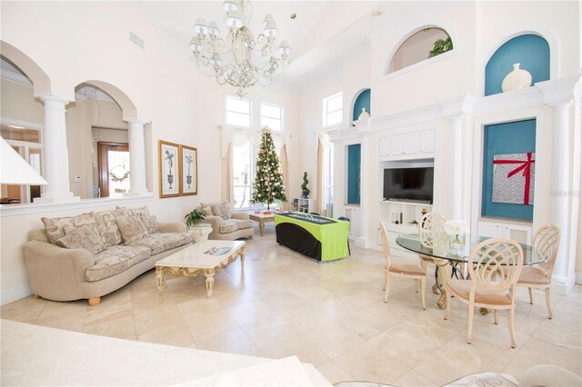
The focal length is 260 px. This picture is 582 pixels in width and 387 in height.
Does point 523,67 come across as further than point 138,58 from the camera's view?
No

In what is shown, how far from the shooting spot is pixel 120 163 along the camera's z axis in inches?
332

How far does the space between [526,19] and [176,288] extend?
6.49 meters

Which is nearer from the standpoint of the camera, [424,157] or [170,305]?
[170,305]

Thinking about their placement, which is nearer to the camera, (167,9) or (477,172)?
(477,172)

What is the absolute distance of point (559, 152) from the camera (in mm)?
3461

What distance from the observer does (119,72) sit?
470 cm

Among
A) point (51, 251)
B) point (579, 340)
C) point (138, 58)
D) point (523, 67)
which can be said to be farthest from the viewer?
point (138, 58)

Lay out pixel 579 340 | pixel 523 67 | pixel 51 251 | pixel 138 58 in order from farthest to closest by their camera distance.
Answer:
1. pixel 138 58
2. pixel 523 67
3. pixel 51 251
4. pixel 579 340

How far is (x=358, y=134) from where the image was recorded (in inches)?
233

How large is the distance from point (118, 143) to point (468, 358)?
970 cm

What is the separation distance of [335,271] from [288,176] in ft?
16.8

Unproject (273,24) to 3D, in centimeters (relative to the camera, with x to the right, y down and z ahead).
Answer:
(-25, -236, 359)

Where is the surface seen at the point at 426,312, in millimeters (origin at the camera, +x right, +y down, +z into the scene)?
(1590, 1397, 3035)

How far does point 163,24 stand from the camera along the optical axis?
559 centimetres

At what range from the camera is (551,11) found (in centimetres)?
361

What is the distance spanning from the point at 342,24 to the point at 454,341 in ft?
19.7

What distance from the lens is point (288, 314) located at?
9.75 feet

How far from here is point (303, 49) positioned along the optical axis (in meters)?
6.96

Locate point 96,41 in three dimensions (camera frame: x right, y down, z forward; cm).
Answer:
(-321, -252, 427)

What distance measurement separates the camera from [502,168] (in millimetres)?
4328

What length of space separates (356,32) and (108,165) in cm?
809

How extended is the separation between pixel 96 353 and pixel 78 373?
96 mm
